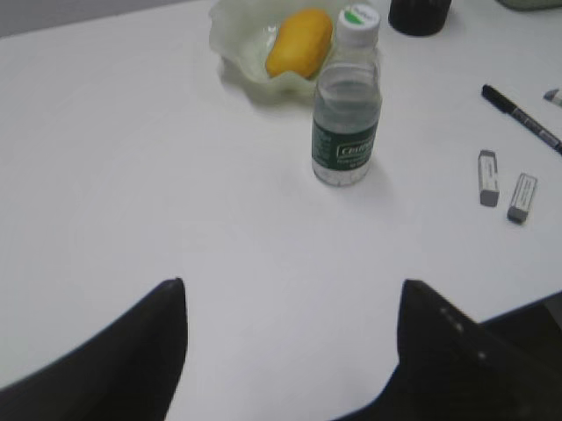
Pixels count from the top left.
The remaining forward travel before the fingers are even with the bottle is 0.26m.
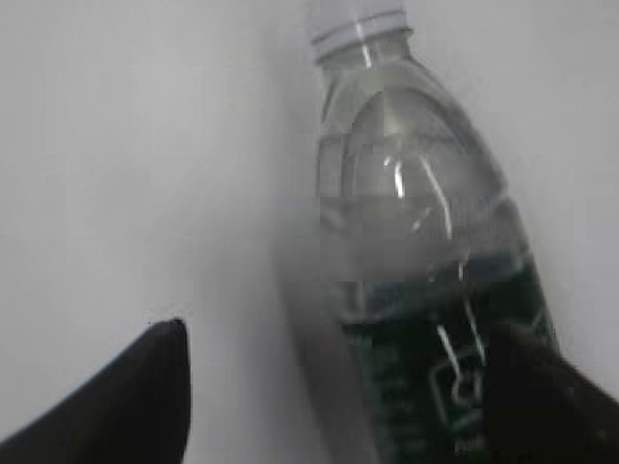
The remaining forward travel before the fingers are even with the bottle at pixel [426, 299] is 0.06m.
